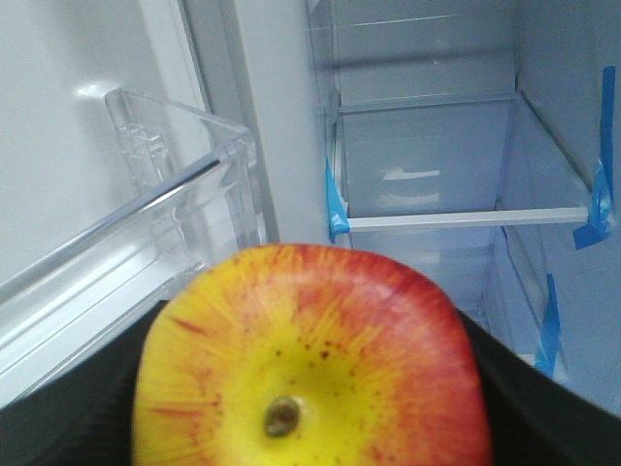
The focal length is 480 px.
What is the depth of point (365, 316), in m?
0.084
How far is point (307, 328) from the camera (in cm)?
8.3
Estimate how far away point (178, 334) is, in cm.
8.3
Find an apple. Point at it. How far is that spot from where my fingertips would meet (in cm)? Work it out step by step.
Where the fingertips would meet: pixel (312, 337), depth ≈ 12.0 cm
Apple: pixel (310, 359), depth ≈ 8.2 cm
Ahead = object depth − fingertip depth = 8.2 − 12.0 = -3.8 cm
Right of the fingertips ≈ 0.0 cm
Down from the fingertips ≈ -0.6 cm
Straight-line distance = √(ahead² + right² + down²) = √((-3.8)² + 0.0² + (-0.6)²) = 3.8 cm
